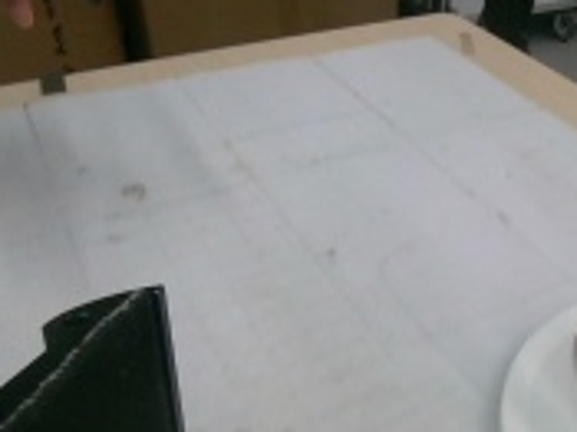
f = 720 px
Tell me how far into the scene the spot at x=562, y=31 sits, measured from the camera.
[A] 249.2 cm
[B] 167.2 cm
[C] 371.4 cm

[A]

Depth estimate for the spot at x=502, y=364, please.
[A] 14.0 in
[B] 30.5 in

[A]

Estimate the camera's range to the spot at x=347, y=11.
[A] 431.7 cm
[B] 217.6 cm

[B]

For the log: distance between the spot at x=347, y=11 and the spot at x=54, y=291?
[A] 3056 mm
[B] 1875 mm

[B]

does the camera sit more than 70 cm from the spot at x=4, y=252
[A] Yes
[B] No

[B]

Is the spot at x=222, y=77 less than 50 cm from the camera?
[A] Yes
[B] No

[B]

